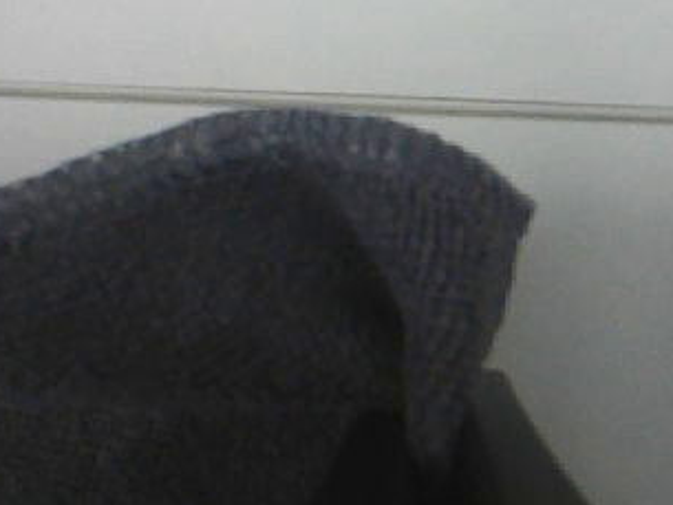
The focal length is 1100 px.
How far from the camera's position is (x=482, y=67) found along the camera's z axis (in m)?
0.18

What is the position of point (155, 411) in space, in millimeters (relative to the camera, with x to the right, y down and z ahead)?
(-26, 23, 167)

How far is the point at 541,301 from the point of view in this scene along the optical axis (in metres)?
0.17

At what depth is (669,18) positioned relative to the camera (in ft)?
0.56

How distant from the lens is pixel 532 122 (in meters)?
0.17

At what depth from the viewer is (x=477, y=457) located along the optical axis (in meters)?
0.10

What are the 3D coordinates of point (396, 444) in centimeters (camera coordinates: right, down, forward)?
(0.5, 1.7, 10.2)

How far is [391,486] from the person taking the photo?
0.09 m

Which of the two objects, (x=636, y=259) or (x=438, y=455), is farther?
(x=636, y=259)

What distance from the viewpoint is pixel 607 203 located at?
0.549 ft

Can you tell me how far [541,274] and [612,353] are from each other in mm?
16

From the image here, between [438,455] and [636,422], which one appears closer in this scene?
[438,455]

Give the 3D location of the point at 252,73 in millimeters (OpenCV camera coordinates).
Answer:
(-14, -30, 188)

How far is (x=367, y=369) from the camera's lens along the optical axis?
0.518 ft

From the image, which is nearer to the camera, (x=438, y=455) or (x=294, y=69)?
(x=438, y=455)

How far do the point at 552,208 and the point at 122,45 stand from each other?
0.08m

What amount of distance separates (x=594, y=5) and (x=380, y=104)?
0.04 meters

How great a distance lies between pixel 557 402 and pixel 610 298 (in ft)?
0.06

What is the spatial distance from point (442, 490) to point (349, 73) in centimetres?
9.2

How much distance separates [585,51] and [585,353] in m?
0.05

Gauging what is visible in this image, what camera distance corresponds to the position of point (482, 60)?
0.581ft
